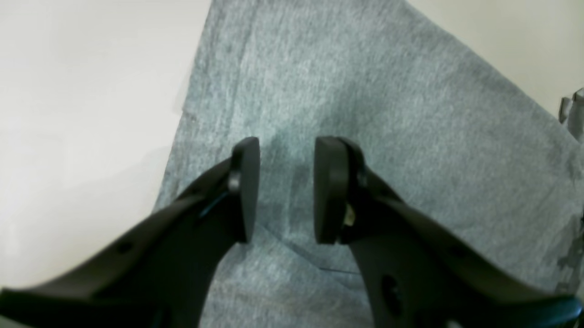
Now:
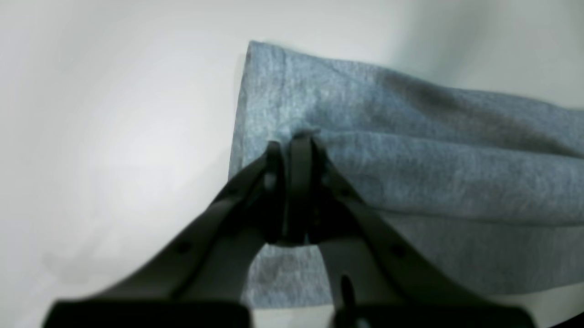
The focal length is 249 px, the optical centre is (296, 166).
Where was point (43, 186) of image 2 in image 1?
out of view
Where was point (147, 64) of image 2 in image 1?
[83, 99]
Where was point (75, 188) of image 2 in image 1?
out of view
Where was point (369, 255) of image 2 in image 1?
on the gripper
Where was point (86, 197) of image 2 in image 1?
out of view
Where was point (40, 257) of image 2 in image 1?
out of view
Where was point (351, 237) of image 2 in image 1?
on the gripper
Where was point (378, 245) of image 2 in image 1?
on the gripper
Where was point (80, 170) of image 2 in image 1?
out of view
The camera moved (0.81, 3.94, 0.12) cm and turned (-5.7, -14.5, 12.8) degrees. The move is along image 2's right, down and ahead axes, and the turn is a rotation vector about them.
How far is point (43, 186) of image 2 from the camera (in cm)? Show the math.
Same point in image 1: out of view, so can't triangulate
Depth by eye: about 17.3 cm
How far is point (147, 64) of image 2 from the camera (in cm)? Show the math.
Same point in image 1: (83, 99)
Lens distortion: small
With the camera's turn undone = (83, 99) rotated by (5.7, 14.5, -12.8) degrees = (161, 121)
Disparity in y = 121 - 64 = 57 px
Pixels from centre = 121 - 166 = -45 px
Depth = (focal length * move down - pixels from centre * move ahead) / disparity = (249 * 3.94 - (-45) * 0.12) / 57 = (981.06 - (-5.4)) / 57 = 986.46 / 57 = 17.3 cm
